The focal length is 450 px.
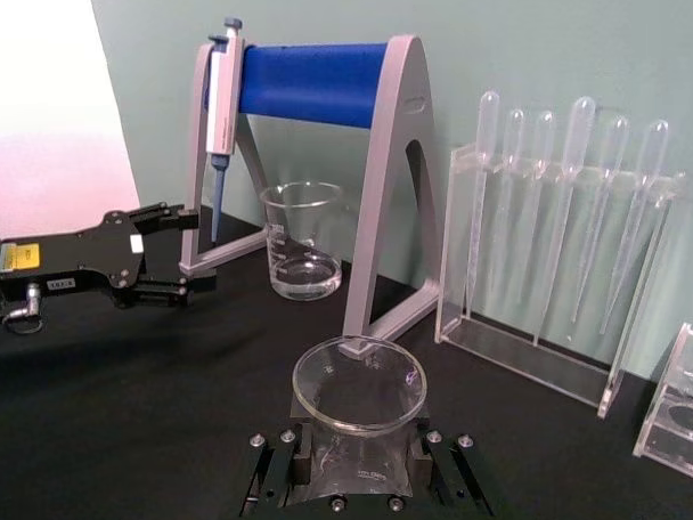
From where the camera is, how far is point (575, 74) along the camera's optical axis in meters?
0.35

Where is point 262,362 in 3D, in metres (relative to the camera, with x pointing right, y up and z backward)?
(-0.078, -0.094, -0.413)

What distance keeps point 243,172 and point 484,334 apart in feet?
1.48

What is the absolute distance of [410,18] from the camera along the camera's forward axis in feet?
1.40

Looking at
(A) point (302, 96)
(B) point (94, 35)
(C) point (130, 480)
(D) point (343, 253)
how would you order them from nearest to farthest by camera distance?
(C) point (130, 480) → (A) point (302, 96) → (D) point (343, 253) → (B) point (94, 35)

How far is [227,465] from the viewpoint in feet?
1.02

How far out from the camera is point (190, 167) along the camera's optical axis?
53.9 centimetres

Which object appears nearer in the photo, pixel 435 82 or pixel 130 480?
pixel 130 480

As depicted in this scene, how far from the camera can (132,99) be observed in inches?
35.27

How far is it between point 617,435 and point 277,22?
0.55 meters

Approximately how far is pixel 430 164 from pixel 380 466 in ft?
1.02

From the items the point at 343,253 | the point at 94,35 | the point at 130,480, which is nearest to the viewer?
the point at 130,480

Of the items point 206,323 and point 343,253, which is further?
point 343,253

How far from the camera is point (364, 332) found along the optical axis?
404 mm

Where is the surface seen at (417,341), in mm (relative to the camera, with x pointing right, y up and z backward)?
(69, -80, -440)

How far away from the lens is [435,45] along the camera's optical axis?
419 mm

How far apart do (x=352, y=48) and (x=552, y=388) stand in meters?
0.33

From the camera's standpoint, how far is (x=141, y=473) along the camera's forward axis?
0.30 m

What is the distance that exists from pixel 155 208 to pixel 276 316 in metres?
0.17

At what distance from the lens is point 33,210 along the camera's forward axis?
908mm

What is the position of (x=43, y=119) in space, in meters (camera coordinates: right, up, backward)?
(-0.601, 0.280, -0.870)

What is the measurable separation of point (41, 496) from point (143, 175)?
827mm

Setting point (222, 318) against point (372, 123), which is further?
point (222, 318)
